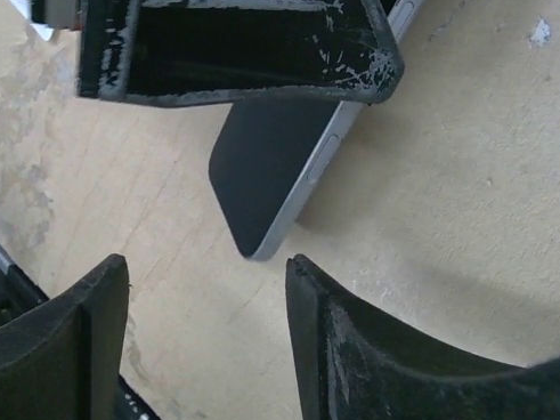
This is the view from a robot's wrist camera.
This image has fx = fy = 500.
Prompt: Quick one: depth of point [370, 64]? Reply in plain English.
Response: Roughly 13.2 cm from the viewpoint.

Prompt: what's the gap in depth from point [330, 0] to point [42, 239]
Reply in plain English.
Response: 20.9 cm.

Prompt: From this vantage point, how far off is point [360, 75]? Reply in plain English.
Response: It's 13.3 cm away.

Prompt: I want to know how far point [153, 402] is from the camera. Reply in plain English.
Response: Depth: 26.9 cm.

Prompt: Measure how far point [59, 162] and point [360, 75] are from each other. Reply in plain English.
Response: Just about 24.0 cm.

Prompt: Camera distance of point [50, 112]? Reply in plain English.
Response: I'd say 31.1 cm.

